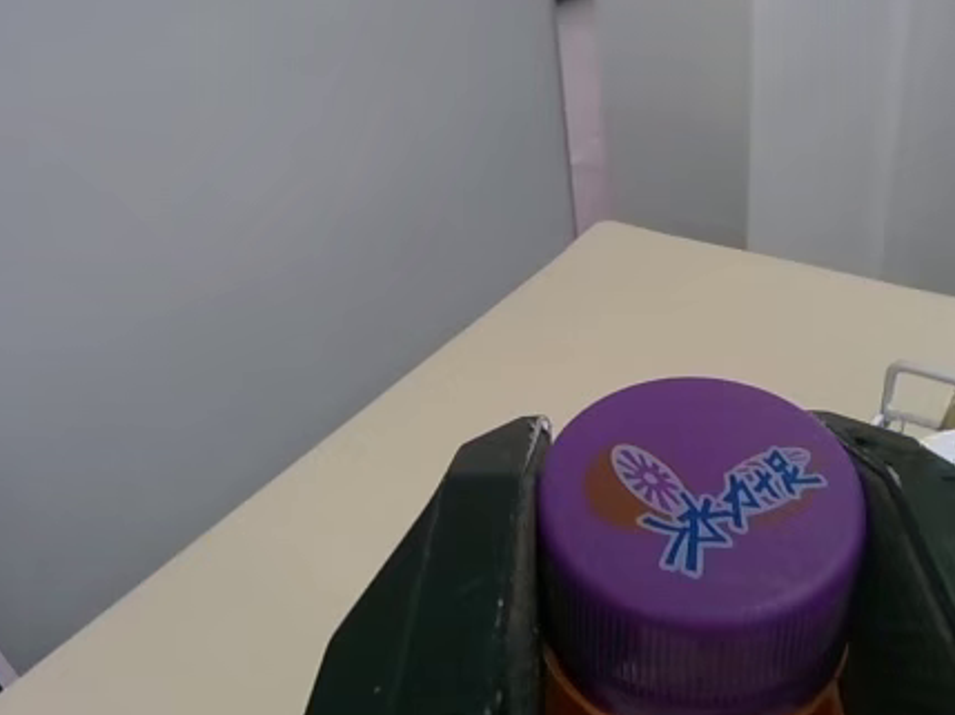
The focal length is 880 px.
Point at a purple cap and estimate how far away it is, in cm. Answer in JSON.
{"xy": [700, 502], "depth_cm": 7.8}
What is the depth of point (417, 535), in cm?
7.1
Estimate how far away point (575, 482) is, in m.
0.080
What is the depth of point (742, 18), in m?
0.823
